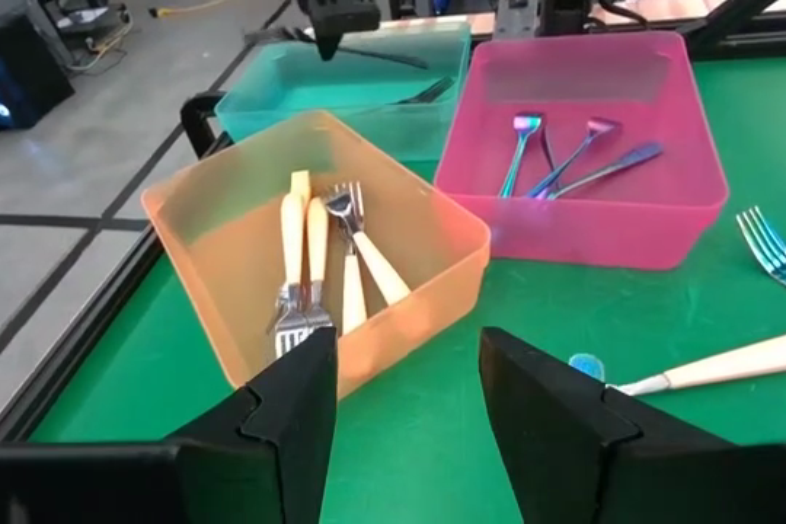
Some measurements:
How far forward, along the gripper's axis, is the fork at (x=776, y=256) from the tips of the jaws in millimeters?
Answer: About 210 millimeters along the axis.
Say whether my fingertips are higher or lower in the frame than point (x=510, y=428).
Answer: In the frame, the fingertips appear higher than point (x=510, y=428).
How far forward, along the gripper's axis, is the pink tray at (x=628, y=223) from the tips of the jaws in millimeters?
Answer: About 205 millimeters along the axis.
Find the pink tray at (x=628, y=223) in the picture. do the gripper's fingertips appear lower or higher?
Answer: In the picture, the gripper's fingertips appear lower than the pink tray at (x=628, y=223).
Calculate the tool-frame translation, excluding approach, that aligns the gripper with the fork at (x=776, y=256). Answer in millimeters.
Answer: Move the gripper 273 millimeters to the right and 48 millimeters down.
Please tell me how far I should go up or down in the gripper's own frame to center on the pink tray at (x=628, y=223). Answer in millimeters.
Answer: Move the gripper 24 millimeters down.
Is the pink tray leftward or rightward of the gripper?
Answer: Right, that's it.
